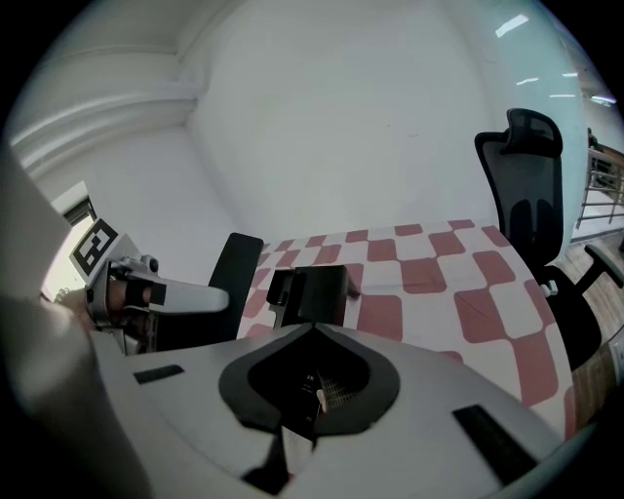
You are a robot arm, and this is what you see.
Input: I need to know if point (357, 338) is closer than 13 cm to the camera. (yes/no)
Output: Yes.
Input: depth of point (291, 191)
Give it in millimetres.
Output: 1026 mm.
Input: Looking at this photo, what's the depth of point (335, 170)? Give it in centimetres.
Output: 83.7 cm.
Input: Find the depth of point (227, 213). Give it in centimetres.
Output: 140.7 cm.
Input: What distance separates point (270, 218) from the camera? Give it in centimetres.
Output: 124.4 cm.
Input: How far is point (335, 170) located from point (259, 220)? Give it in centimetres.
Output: 82.2 cm.
